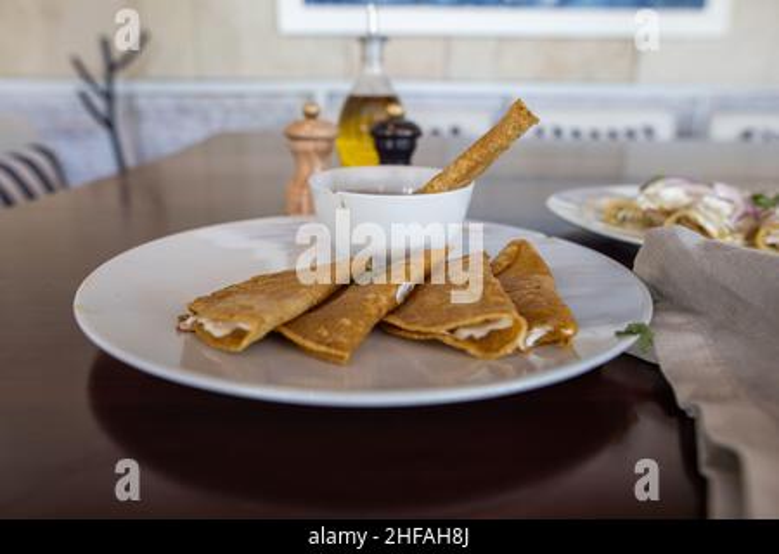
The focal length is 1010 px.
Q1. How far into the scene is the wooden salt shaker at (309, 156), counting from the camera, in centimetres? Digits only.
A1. 84.1

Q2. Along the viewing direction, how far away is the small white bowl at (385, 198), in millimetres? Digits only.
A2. 647

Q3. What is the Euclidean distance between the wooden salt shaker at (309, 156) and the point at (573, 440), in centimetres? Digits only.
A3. 42.4

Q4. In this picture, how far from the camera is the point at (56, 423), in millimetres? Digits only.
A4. 495

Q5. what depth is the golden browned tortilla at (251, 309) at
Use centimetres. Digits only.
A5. 53.6

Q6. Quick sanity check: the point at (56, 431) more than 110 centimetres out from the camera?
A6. no

